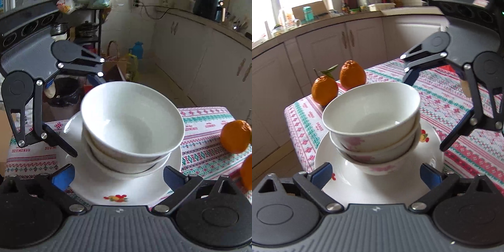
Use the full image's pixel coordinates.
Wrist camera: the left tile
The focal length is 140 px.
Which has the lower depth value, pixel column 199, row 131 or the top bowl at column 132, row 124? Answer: The top bowl at column 132, row 124
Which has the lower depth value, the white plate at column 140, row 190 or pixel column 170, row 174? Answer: Pixel column 170, row 174
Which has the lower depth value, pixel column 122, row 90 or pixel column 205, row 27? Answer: Pixel column 122, row 90
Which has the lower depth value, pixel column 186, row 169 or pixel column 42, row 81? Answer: Pixel column 42, row 81
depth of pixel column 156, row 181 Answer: 18.5 centimeters
